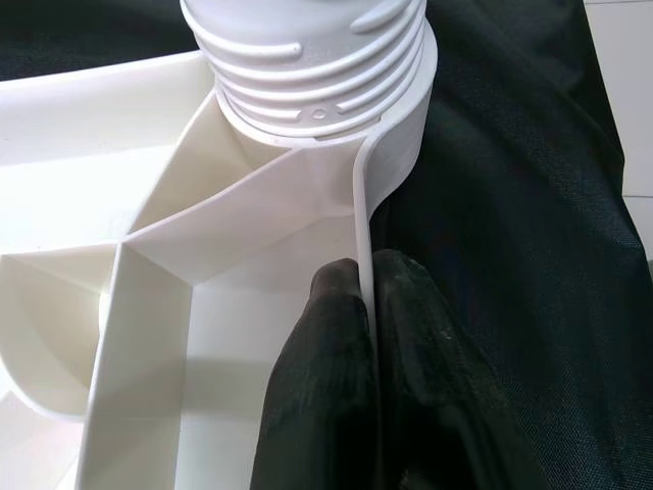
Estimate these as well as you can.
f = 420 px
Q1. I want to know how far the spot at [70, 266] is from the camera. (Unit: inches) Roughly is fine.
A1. About 6 inches from the camera.

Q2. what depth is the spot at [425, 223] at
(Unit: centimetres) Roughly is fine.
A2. The spot at [425, 223] sits about 13 centimetres away.

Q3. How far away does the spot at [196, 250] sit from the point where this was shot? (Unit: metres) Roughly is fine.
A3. Close to 0.13 metres.

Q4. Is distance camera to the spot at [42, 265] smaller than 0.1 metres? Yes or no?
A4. No

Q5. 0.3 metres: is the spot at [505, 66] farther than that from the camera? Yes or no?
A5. No

